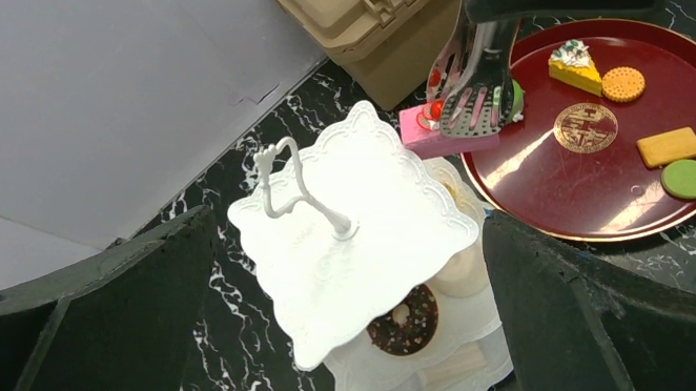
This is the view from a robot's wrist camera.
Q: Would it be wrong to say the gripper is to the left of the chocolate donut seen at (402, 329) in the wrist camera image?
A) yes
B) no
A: B) no
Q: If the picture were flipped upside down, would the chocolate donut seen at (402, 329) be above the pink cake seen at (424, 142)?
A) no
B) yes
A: B) yes
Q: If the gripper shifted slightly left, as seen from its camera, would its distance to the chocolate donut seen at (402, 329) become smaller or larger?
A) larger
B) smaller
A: A) larger
